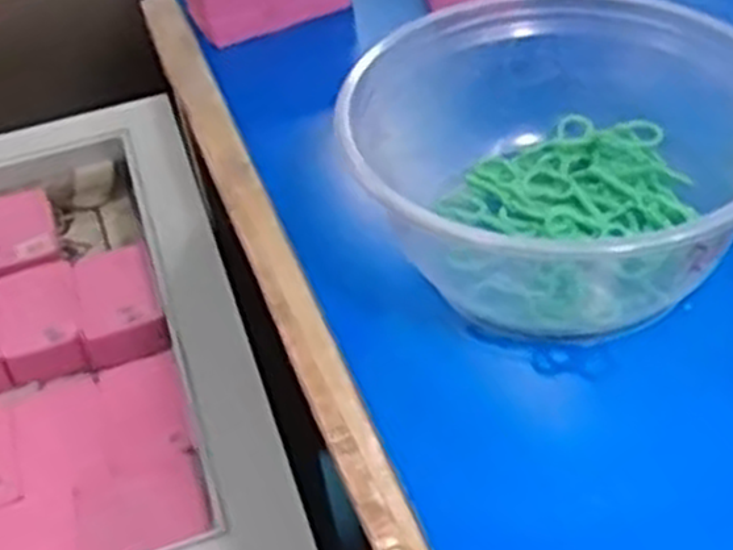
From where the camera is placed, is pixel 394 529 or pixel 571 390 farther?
pixel 571 390

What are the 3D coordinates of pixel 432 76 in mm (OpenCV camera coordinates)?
(23, -70, 361)

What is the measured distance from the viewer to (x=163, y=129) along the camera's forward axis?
702 mm

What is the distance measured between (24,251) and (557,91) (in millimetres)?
395

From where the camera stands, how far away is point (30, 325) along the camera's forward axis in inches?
23.46

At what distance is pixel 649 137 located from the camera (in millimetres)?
354

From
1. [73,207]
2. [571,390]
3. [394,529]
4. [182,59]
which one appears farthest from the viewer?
[73,207]

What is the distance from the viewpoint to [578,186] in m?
0.348

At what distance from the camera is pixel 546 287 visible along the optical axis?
12.74 inches

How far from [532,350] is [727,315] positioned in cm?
6.1

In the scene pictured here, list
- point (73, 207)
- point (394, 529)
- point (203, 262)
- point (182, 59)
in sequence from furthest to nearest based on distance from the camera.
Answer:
point (73, 207) → point (203, 262) → point (182, 59) → point (394, 529)

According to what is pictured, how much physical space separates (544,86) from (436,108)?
4.0 cm

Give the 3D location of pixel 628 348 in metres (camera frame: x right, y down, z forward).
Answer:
(0.081, 0.022, 0.323)

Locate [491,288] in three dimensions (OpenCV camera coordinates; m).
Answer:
(0.039, 0.004, 0.327)

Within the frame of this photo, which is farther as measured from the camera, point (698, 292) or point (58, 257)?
point (58, 257)

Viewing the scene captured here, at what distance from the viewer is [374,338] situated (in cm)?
34.1

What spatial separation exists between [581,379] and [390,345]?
0.061m

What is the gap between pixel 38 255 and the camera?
2.123 feet

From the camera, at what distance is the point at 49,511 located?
0.527 meters

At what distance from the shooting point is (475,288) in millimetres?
329

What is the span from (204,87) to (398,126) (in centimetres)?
12.2

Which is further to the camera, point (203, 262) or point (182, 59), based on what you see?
point (203, 262)
